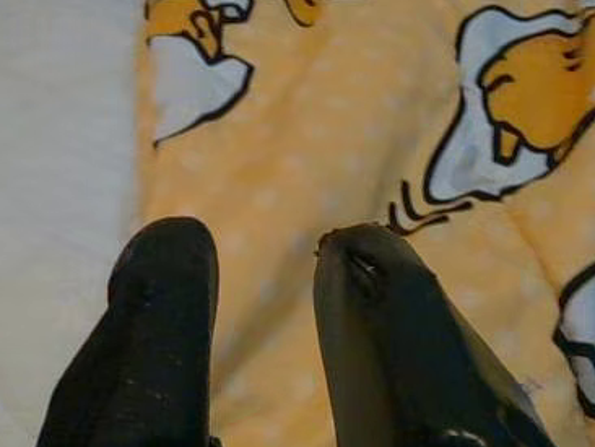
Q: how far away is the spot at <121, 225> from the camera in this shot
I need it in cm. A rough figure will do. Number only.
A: 36
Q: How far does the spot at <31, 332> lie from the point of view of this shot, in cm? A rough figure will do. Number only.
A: 31
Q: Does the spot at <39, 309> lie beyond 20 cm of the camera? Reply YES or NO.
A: YES.
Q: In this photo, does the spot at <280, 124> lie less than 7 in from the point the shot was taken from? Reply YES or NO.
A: NO.
